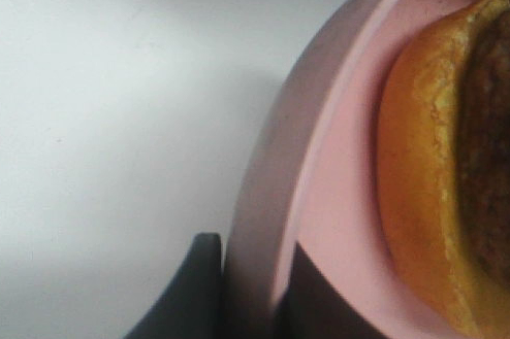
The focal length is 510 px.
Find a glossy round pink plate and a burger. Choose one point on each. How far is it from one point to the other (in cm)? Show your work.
Glossy round pink plate: at (325, 199), depth ≈ 13.5 cm
Burger: at (470, 126), depth ≈ 13.6 cm
Gap across the image ≈ 4.2 cm
Depth gap = 13.6 − 13.5 = 0.1 cm
Distance = √(gap across the image² + depth gap²) = √(4.2² + 0.1²) = 4.2 cm
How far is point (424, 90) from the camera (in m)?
0.139
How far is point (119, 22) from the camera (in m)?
0.217
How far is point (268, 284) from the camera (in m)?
0.088
